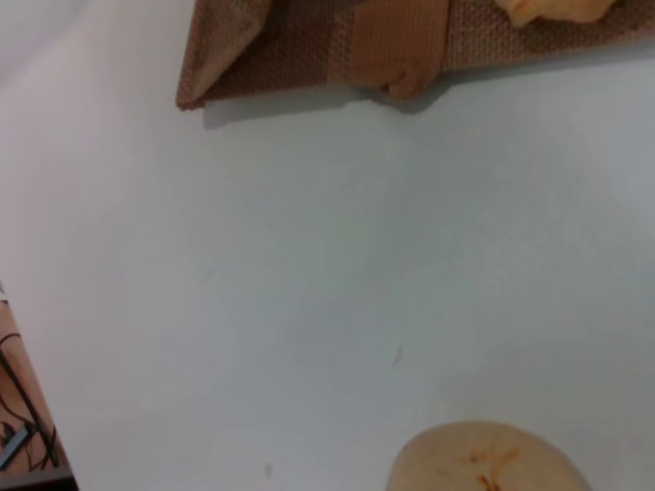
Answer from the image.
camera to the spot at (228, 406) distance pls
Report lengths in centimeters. It's 26.2 cm away.
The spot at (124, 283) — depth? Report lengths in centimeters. The camera is 29.8 cm from the spot at (124, 283).
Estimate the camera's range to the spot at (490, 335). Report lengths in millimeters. Approximately 222 mm.
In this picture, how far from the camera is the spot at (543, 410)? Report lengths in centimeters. 21.0 cm from the camera.
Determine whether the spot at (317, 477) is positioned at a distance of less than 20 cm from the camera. no
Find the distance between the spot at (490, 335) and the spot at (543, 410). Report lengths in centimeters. It comes to 2.9 cm.
